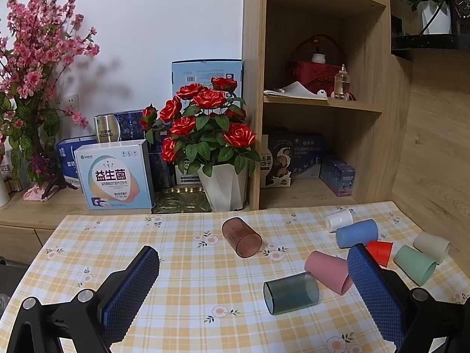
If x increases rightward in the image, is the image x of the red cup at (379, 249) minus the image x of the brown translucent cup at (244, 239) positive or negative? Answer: positive
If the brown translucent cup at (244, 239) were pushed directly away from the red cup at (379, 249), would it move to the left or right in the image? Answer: left
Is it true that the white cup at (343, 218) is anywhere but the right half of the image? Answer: no
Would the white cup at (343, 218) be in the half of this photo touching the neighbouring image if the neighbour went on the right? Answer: yes
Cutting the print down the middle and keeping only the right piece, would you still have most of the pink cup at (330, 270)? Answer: yes
